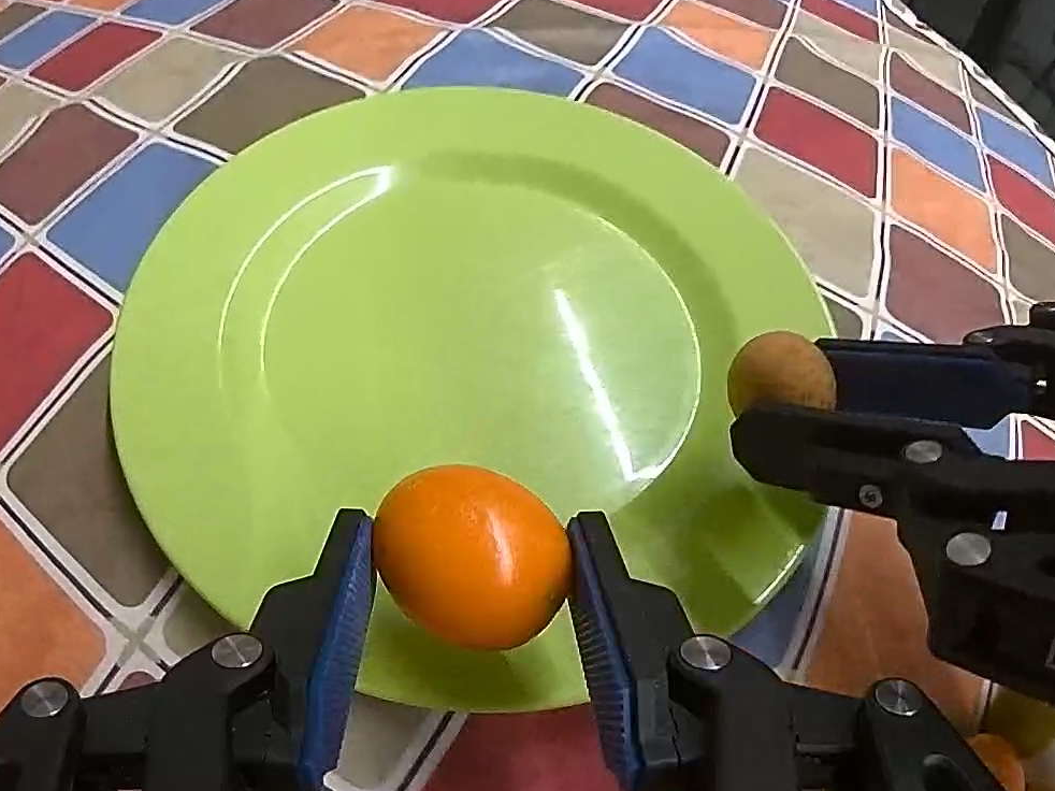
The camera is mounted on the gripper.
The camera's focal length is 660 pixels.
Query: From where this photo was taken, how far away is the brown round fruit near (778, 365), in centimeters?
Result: 13.6 cm.
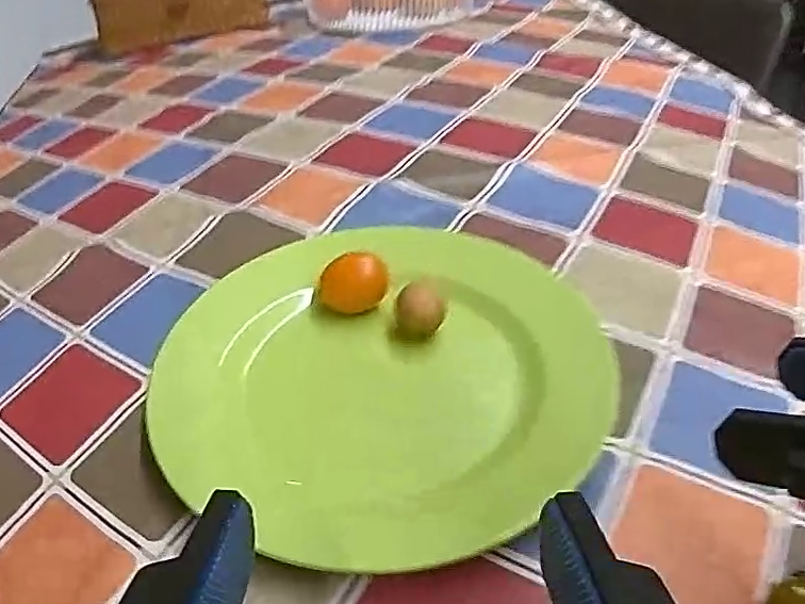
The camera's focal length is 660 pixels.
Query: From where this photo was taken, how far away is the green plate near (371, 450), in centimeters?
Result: 28.4 cm.
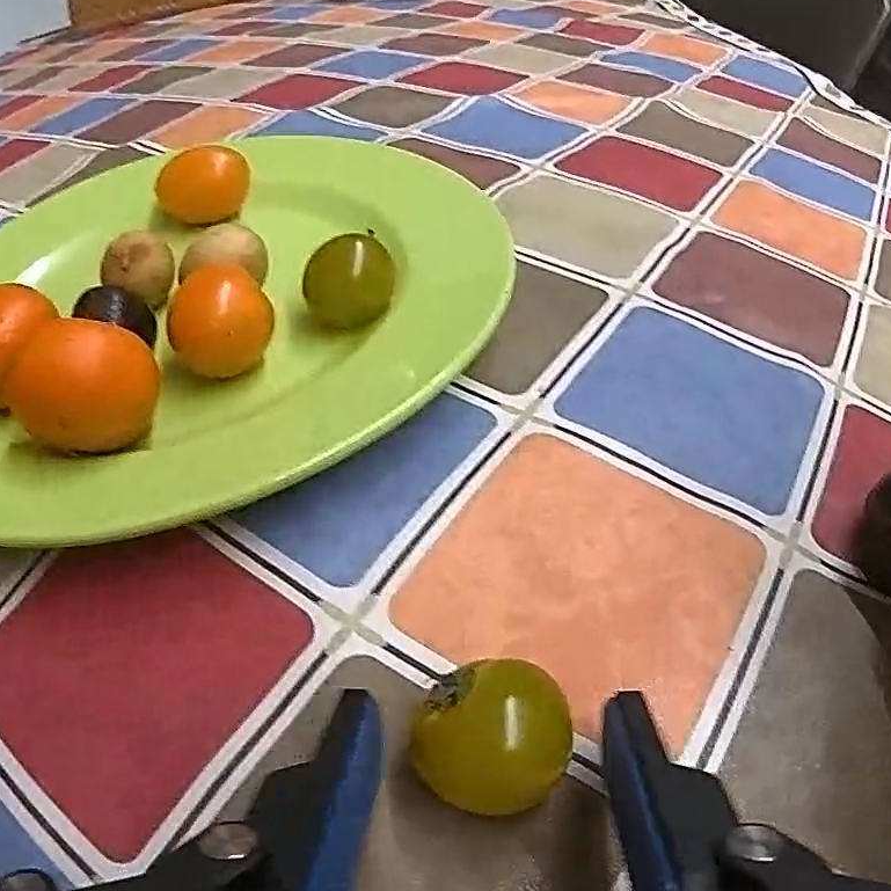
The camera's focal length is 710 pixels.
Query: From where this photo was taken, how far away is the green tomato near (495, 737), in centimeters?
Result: 11.1 cm.
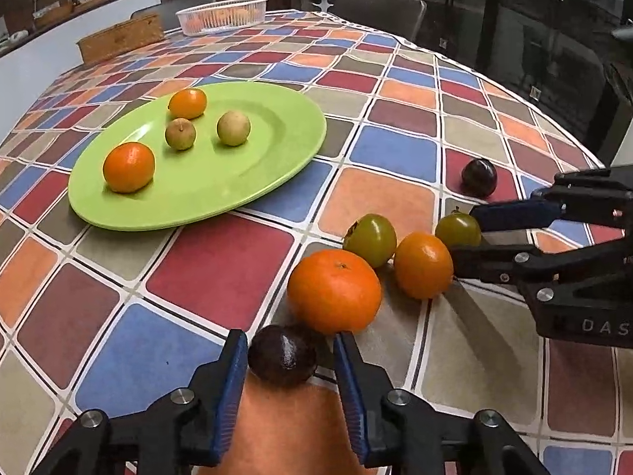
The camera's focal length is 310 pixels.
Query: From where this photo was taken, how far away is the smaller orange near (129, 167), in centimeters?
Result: 18.6 cm.
